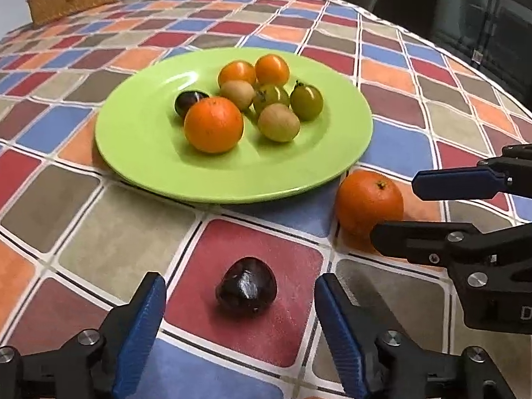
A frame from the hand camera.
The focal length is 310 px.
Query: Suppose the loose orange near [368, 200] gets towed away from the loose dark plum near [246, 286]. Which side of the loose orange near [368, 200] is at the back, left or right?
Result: Left.
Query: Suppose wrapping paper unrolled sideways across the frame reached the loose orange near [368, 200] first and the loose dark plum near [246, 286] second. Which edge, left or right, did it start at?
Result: Right.
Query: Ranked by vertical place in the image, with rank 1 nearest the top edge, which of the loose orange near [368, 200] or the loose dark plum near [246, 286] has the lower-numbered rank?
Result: The loose orange.
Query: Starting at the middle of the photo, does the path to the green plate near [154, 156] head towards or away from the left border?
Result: Towards.
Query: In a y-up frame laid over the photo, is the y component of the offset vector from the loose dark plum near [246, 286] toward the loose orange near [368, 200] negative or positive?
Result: Positive.
